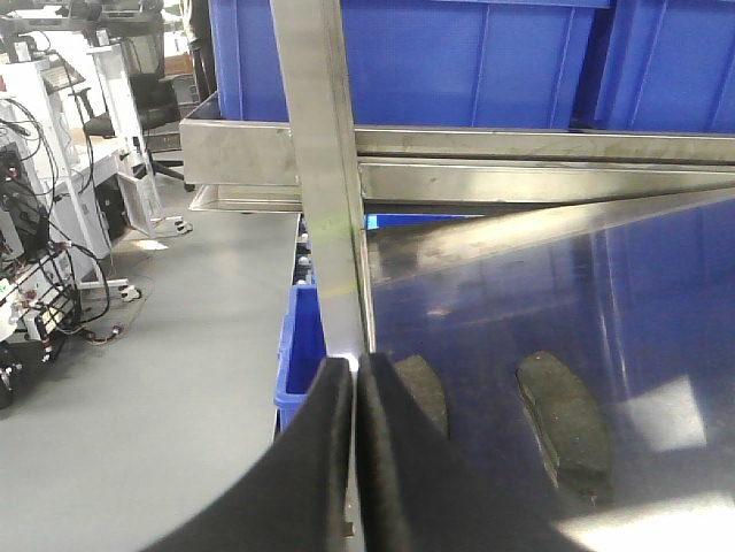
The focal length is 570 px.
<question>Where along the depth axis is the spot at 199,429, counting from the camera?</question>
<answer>The spot at 199,429 has a depth from the camera of 153.2 cm.</answer>
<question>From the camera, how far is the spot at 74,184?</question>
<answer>The range from the camera to the spot at 74,184 is 215.7 cm.</answer>
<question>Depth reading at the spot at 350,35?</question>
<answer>The depth of the spot at 350,35 is 65.3 cm.</answer>
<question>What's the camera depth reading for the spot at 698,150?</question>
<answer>Relative to the camera, the spot at 698,150 sits at a depth of 64.2 cm.</answer>
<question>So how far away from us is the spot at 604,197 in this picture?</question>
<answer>The camera depth at the spot at 604,197 is 62.0 cm.</answer>
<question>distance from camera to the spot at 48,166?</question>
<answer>The spot at 48,166 has a depth from the camera of 201.6 cm.</answer>
